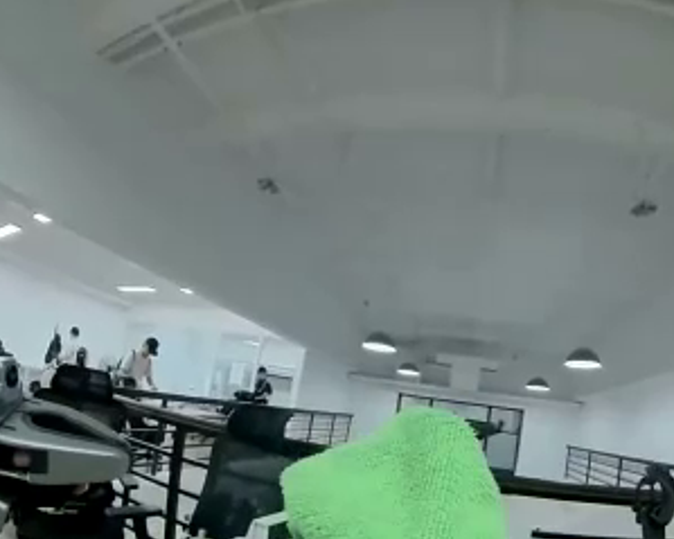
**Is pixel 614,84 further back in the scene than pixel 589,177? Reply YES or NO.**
NO

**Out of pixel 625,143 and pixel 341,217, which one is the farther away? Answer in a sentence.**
Of pixel 625,143 and pixel 341,217, the camera is farther from pixel 341,217.

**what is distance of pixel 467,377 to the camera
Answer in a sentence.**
The depth of pixel 467,377 is 22.7 ft.

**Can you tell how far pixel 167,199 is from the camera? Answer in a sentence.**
The picture puts pixel 167,199 at a depth of 13.3 ft.

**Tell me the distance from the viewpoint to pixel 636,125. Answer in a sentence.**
The estimated depth of pixel 636,125 from the camera is 7.2 ft.

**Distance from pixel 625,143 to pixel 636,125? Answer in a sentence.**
Pixel 625,143 lies at a distance from pixel 636,125 of about 0.7 ft.

